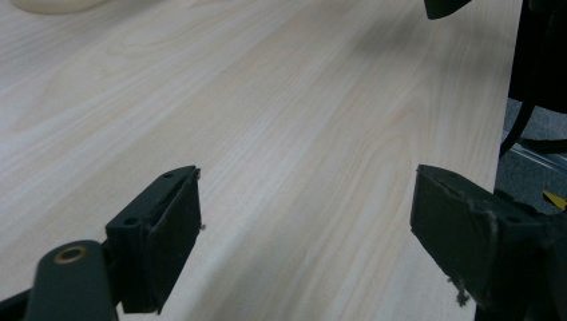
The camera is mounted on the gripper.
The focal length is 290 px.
Of pixel (207, 137) and pixel (181, 297), the camera is farther from pixel (207, 137).
Pixel (355, 242) has a depth from the camera of 5.7 inches.
From where the picture was taken, pixel (351, 179) is about 6.5 inches away.
